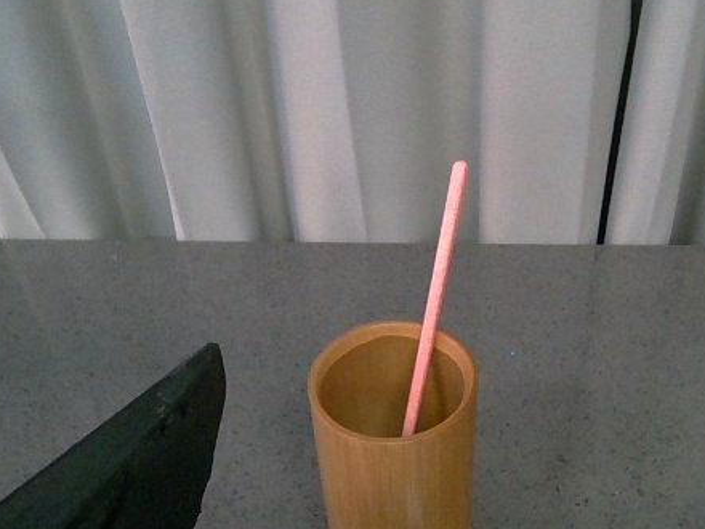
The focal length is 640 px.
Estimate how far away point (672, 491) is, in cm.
39.3
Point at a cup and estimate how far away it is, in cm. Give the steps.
Position in the image: (398, 492)
Endpoints: (318, 458), (473, 458)
Span in the image = 473 - 318 = 155 px
Real span ≈ 7.4 cm
Depth = focal length * real span / span in the image = 640 * 7.4 / 155 = 30.6 cm
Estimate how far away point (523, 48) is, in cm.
54.6
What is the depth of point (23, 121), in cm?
60.0
